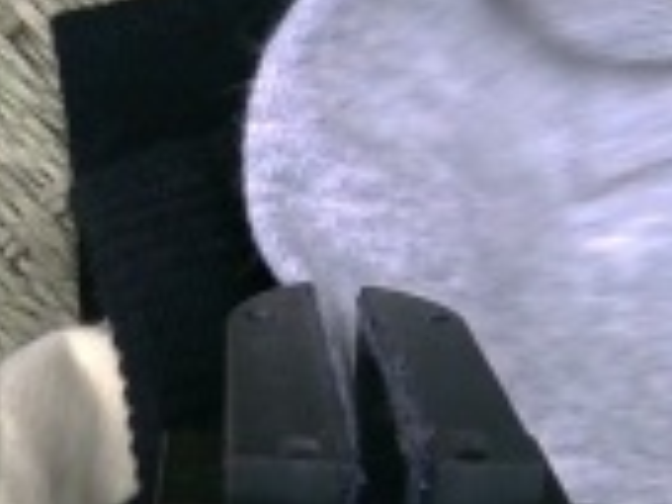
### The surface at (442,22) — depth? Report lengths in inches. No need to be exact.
around 5 in

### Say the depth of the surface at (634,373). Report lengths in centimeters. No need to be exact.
around 14 cm

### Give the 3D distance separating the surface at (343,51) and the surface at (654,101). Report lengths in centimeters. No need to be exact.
around 4 cm

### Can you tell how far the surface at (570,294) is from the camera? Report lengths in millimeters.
around 136 mm

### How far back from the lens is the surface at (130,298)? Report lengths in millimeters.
around 128 mm

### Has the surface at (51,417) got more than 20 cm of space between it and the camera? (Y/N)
N

